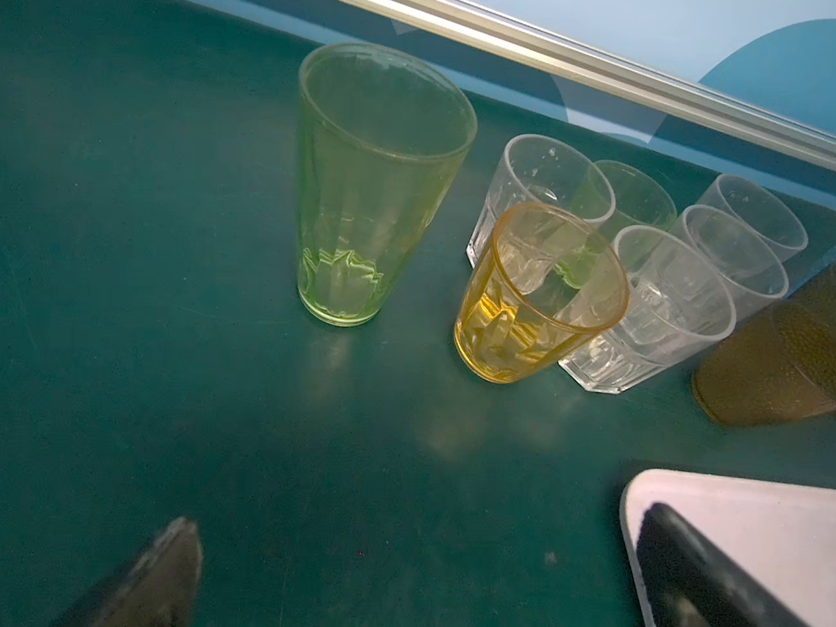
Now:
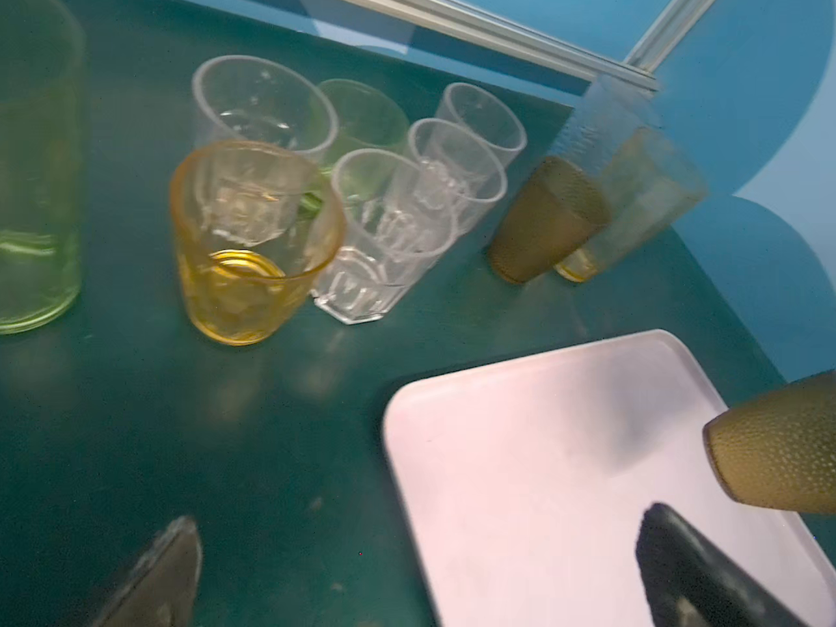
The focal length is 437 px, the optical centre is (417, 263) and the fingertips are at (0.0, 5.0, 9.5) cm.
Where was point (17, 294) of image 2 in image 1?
[348, 299]
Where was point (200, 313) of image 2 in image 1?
[472, 344]
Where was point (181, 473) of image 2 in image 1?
[442, 481]
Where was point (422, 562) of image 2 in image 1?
out of view
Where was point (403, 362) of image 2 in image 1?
[641, 445]
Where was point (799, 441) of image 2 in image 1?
out of view
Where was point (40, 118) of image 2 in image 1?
[434, 175]
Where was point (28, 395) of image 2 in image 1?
[341, 376]
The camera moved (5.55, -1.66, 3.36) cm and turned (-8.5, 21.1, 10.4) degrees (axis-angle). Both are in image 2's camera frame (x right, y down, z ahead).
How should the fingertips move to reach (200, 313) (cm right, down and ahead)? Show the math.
Same point in image 1: (472, 344)
Lens distortion: small
Without the rotation = (472, 344) rotated by (8.5, -21.1, -10.4) degrees = (318, 282)
Parallax in x = 318 - 200 = 118 px
Pixels from centre = 318 - 417 = -99 px
Depth = (focal length · move right - pixels from centre · move ahead) / parallax = (437 · 5.55 - (-99) · 3.36) / 118 = (2425.35 - (-332.64)) / 118 = 2757.99 / 118 = 23.4 cm
Right of the camera ≈ -11.6 cm
Down from the camera ≈ 2.4 cm
Offset = (right, down, depth) - fingertips = (-11.6, 2.4, 23.4) - (0.0, 5.0, 9.5) = (-11.6, -2.6, 13.9) cm
Would the fingertips close on that exact spot? no
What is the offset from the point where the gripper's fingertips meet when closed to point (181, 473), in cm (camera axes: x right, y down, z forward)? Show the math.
Same point in image 1: (442, 481)
Lens distortion: small
Without the rotation = (442, 481) rotated by (8.5, -21.1, -10.4) degrees = (314, 417)
Parallax in x = 314 - 181 = 133 px
Pixels from centre = 314 - 417 = -103 px
Depth = (focal length · move right - pixels from centre · move ahead) / parallax = (437 · 5.55 - (-103) · 3.36) / 133 = (2425.35 - (-346.08)) / 133 = 2771.43 / 133 = 20.8 cm
Right of the camera ≈ -11.2 cm
Down from the camera ≈ 9.3 cm
Offset = (right, down, depth) - fingertips = (-11.2, 9.3, 20.8) - (0.0, 5.0, 9.5) = (-11.2, 4.3, 11.3) cm
Would the fingertips close on that exact spot? no
